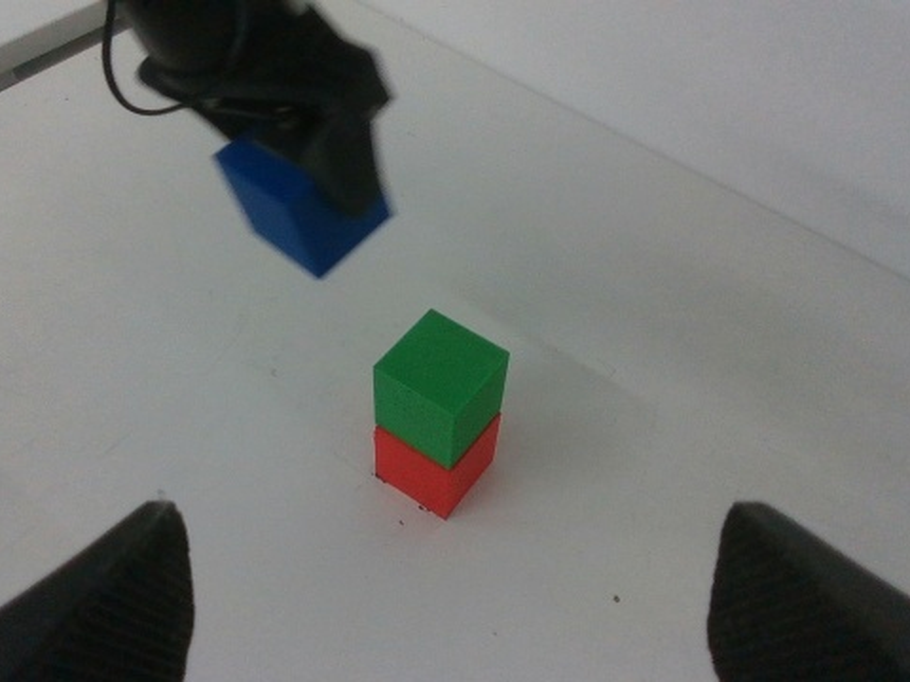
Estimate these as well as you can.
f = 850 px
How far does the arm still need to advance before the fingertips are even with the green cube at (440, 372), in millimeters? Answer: 284mm
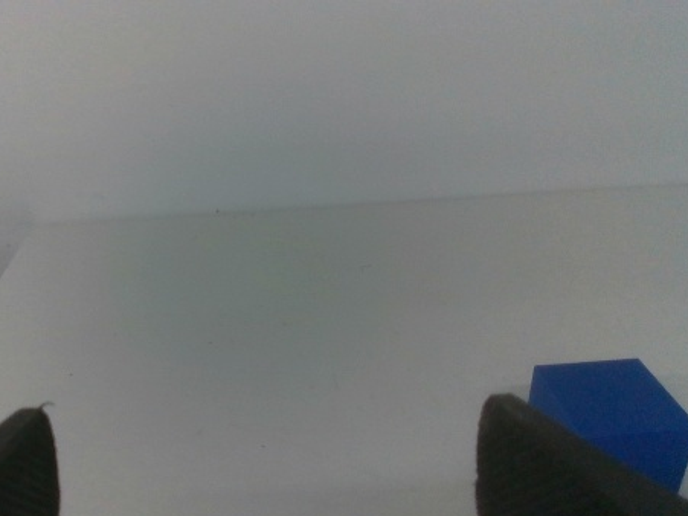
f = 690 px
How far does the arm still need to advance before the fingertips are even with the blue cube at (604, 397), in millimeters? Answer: 157mm
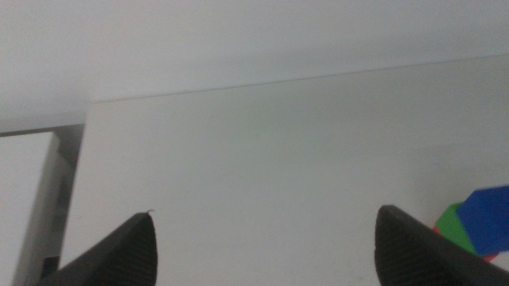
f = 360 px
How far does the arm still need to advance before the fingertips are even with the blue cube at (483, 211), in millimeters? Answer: 198mm
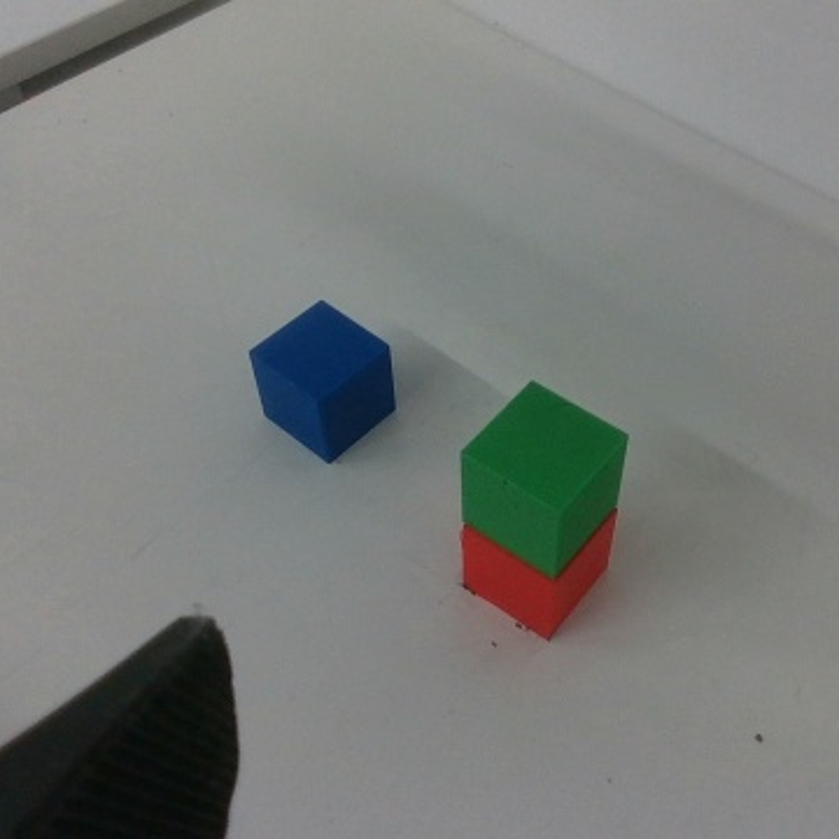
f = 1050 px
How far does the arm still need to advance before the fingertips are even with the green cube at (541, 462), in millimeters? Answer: 283mm
